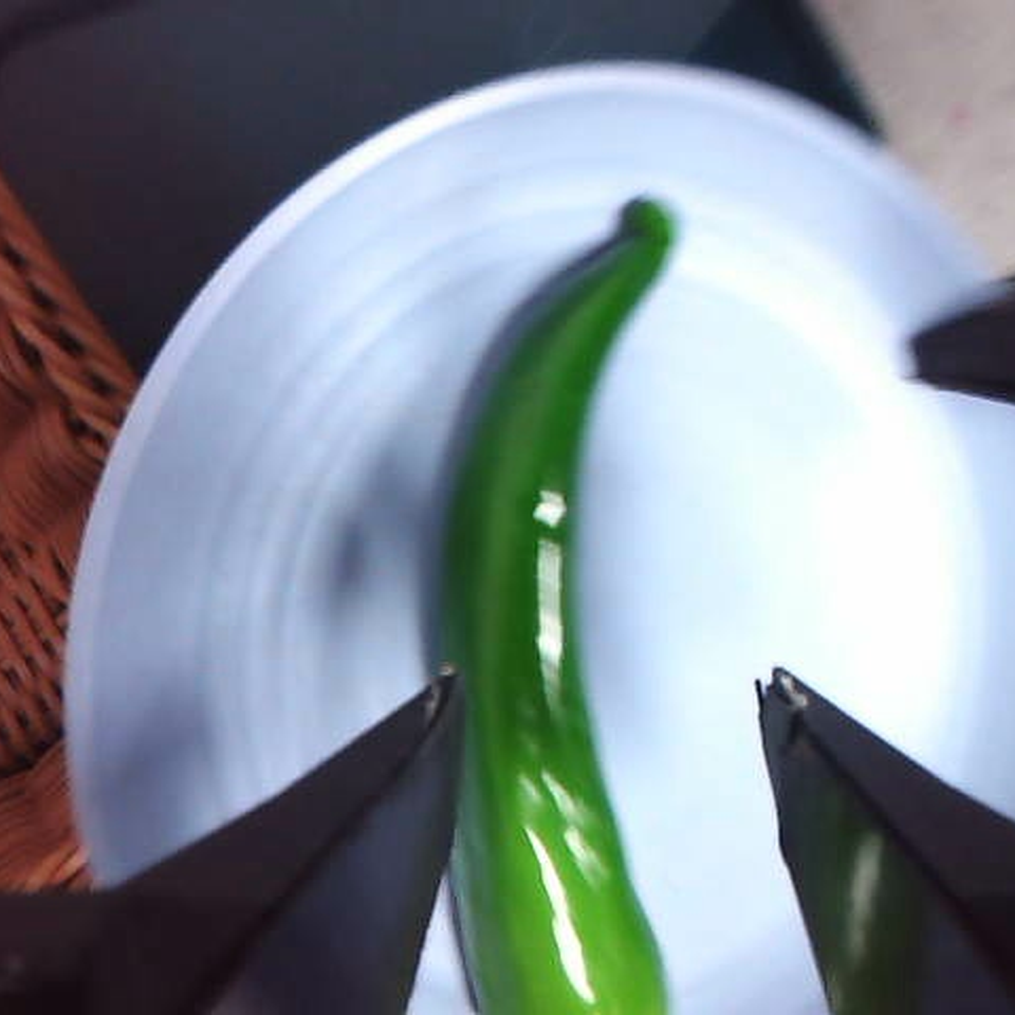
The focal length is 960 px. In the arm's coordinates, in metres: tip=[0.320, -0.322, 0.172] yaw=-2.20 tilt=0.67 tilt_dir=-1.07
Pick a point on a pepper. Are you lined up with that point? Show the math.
Pepper: pixel (538, 698)
Going straight down, the gripper lands at: (524, 715)
Offset right in the image ≈ 0.003 m
Offset up in the image ≈ 0.003 m
Image right, in the arm's axes = (cos(yaw), sin(yaw)) = (cos(-2.20), sin(-2.20)) = (-0.589, -0.808)
Image up, in the arm's axes = (-sin(yaw), cos(yaw)) = (0.808, -0.589)
Move = offset right × image right + offset up × image up = 0.003 × (-0.589, -0.808) + 0.003 × (0.808, -0.589) = (0.001, -0.004) m
Goal = tip + move = (0.320, -0.322) + (0.001, -0.004) = (0.321, -0.326) m
Distance to move = √(0.001² + (-0.004)²) = 0.004 m
Lined up (within 0.02 m)? 0.004 < 0.02, so yes
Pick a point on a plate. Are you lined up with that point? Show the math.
Plate: pixel (240, 527)
Going straight down, the gripper lands at: (524, 715)
Offset right in the image ≈ -0.053 m
Offset up in the image ≈ 0.036 m
Image right, in the arm's axes = (cos(yaw), sin(yaw)) = (cos(-2.20), sin(-2.20)) = (-0.589, -0.808)
Image up, in the arm's axes = (-sin(yaw), cos(yaw)) = (0.808, -0.589)
Move = offset right × image right + offset up × image up = -0.053 × (-0.589, -0.808) + 0.036 × (0.808, -0.589) = (0.060, 0.022) m
Goal = tip + move = (0.320, -0.322) + (0.060, 0.022) = (0.380, -0.300) m
Distance to move = √(0.060² + 0.022²) = 0.064 m
Lined up (within 0.02 m)? 0.064 ≥ 0.02, so no
